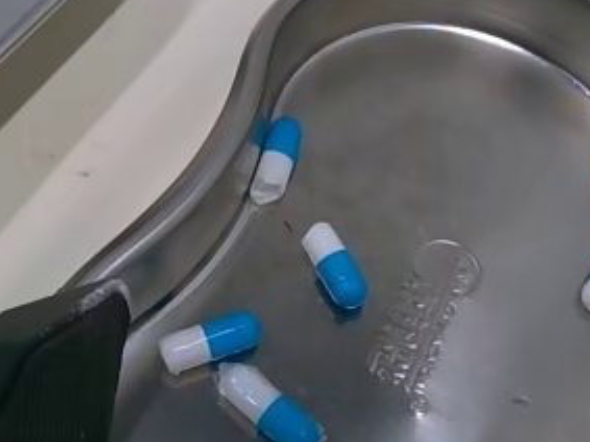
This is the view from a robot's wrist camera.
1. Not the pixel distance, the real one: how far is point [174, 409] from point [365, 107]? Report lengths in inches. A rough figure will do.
3 inches
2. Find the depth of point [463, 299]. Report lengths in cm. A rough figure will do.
18 centimetres
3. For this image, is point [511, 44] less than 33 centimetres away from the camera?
yes
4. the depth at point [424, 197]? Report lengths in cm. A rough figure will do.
19 centimetres
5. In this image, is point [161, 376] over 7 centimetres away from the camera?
yes
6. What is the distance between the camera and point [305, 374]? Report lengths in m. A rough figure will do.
0.16 metres
